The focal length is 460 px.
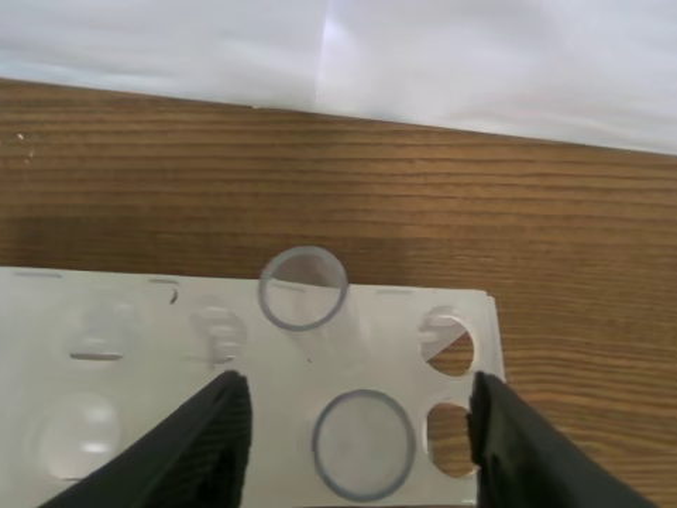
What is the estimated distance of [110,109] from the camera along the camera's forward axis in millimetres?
255

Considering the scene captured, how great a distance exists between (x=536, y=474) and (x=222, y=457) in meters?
0.046

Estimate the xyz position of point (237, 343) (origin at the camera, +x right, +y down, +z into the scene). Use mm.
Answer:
(-28, 25, 130)

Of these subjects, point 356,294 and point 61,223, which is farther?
point 61,223

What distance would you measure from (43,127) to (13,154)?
0.020 metres

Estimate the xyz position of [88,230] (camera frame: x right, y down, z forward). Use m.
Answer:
(-0.118, -0.011, 0.222)

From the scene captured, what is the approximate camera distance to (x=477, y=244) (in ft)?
0.817

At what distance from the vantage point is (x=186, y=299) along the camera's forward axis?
132 mm

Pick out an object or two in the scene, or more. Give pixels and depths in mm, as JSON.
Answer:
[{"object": "rack", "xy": [120, 367], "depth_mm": 129}]

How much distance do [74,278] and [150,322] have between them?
0.084ft

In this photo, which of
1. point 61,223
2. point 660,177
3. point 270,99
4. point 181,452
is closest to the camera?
point 181,452

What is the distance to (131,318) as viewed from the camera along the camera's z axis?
131 millimetres

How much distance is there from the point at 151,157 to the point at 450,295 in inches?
7.13

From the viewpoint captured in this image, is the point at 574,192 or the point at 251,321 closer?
the point at 251,321

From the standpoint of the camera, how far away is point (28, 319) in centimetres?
13.1

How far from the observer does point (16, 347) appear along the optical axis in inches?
5.08

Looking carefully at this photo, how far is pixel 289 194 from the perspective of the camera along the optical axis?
245mm

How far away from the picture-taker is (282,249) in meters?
0.230
